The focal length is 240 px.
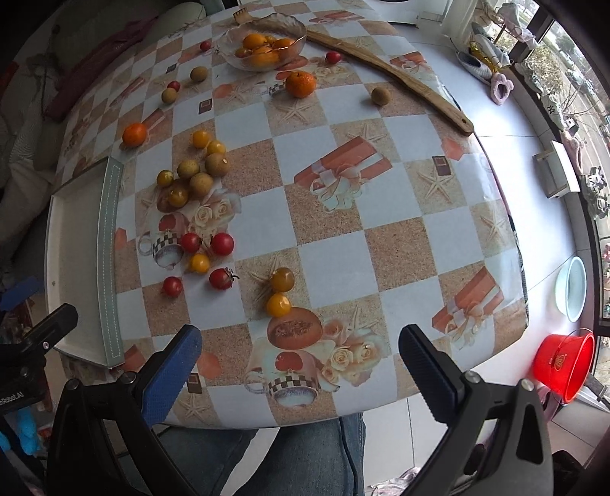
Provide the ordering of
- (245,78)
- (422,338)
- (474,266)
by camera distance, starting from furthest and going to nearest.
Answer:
(245,78) > (474,266) > (422,338)

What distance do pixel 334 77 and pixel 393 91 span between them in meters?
0.081

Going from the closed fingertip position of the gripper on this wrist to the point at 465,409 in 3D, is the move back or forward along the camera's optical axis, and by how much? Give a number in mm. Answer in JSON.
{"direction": "back", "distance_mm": 83}

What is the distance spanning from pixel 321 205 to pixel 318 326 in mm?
118

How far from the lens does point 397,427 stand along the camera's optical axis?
0.675 meters

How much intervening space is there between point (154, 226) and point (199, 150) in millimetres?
108

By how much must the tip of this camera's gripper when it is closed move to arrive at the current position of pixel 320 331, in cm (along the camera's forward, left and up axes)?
(8.9, -1.9, -3.2)

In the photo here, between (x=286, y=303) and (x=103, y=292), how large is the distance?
0.781ft

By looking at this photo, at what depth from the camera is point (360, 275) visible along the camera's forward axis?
22.0 cm

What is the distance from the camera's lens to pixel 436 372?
0.222 ft

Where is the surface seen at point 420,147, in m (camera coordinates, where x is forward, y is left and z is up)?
(0.223, -0.140, 0.131)

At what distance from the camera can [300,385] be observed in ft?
0.689

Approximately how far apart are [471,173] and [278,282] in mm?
257

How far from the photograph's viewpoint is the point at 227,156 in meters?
0.243

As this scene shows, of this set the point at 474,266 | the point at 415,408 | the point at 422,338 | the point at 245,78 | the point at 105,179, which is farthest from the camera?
the point at 415,408

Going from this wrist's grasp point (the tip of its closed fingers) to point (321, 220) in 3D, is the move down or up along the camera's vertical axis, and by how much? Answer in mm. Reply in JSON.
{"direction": "up", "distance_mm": 75}

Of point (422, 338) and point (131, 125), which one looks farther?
point (131, 125)

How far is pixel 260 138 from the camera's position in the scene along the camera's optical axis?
24.2 cm

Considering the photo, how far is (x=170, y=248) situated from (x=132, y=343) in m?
0.143

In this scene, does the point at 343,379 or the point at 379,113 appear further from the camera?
the point at 379,113

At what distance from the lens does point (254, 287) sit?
0.750ft

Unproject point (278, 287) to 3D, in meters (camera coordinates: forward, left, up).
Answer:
(0.210, 0.019, -0.024)

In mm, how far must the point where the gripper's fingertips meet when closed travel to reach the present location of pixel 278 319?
99

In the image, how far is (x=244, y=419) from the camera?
0.212m

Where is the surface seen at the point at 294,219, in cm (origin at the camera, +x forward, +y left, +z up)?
(23.0, 0.5, 4.1)

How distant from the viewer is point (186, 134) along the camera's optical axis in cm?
25.3
